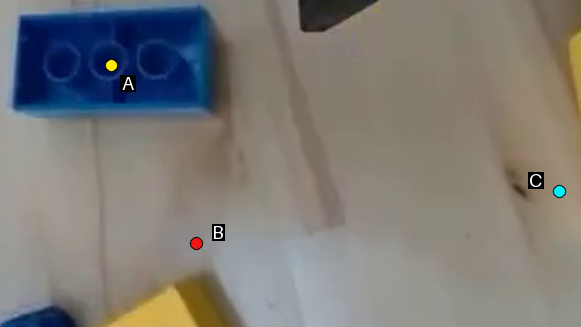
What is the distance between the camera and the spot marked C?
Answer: Maybe 7.7 inches.
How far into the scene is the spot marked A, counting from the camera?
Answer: Roughly 7.4 inches from the viewpoint.
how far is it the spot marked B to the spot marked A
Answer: Close to 2.5 inches.
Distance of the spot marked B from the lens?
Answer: Around 7.9 inches.
